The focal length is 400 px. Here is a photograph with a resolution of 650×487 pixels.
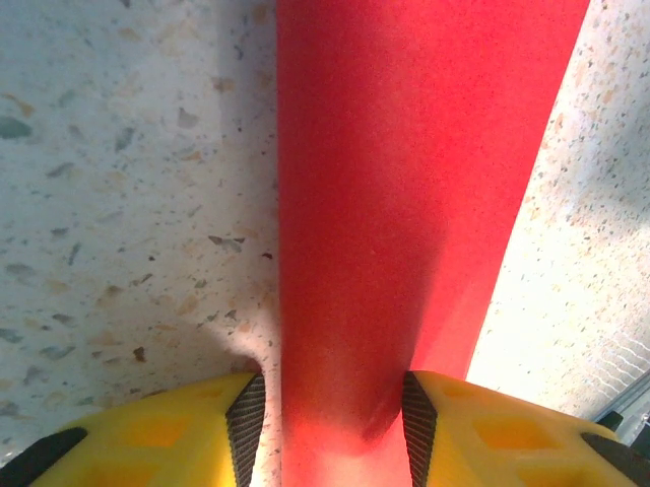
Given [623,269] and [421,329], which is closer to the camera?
[421,329]

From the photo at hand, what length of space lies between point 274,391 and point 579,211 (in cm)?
12.7

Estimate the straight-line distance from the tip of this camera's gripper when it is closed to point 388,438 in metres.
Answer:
0.034

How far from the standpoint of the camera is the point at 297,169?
2.59 inches

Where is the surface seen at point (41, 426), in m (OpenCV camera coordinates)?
(-0.049, 0.032, 0.067)

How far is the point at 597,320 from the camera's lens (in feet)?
0.733

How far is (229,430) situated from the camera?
0.068 meters

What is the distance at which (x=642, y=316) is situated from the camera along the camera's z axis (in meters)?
0.280

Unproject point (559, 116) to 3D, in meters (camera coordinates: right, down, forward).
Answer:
(0.066, -0.036, 0.110)

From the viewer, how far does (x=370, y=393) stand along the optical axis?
0.312ft

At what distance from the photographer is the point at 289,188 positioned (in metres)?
0.068

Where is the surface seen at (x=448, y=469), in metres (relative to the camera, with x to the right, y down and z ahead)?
(0.019, 0.035, 0.060)

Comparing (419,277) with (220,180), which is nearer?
(220,180)

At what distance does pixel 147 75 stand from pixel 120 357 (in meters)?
0.048

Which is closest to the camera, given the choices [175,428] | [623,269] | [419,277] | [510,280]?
[175,428]

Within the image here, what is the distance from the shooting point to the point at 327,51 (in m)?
0.056

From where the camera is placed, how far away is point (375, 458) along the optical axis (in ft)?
0.371

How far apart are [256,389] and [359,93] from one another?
0.065 metres

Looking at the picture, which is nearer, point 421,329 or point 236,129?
point 236,129

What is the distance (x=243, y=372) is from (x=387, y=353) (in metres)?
0.033

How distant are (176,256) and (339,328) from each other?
36 mm

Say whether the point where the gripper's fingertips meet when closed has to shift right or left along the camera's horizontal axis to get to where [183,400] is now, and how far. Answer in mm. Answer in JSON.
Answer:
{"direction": "left", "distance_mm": 27}

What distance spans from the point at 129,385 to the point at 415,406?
56 millimetres

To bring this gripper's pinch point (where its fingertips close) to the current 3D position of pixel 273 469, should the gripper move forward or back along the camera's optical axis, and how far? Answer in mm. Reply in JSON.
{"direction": "forward", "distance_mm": 19}

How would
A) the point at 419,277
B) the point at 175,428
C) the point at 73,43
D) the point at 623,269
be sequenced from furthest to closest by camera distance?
the point at 623,269
the point at 419,277
the point at 175,428
the point at 73,43

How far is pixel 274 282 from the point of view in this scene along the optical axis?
0.267ft

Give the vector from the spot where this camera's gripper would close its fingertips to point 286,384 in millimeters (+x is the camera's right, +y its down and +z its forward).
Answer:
(-10, -1, 0)
